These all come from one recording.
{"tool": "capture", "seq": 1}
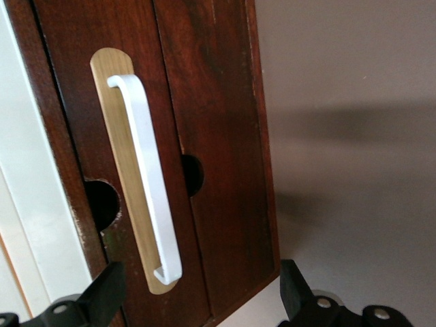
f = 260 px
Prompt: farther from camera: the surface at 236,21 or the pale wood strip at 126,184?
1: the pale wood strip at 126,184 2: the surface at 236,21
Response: 2

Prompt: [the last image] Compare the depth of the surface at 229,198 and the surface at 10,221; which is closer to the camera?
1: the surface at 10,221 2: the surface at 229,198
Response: 1

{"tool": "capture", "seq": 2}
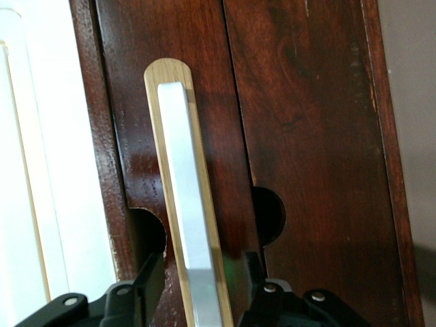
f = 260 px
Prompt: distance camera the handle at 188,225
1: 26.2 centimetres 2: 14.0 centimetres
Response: 2

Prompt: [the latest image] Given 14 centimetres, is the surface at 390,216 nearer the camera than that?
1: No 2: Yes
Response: 1

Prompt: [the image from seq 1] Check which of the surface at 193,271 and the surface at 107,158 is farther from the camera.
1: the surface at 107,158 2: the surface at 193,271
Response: 2

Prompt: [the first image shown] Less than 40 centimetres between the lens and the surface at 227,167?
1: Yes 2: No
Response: 1

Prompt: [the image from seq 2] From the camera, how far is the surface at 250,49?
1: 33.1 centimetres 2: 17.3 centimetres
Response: 2

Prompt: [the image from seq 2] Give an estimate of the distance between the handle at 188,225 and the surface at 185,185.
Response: 2.1 centimetres

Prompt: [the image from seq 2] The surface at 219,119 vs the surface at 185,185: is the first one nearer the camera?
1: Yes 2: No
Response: 2

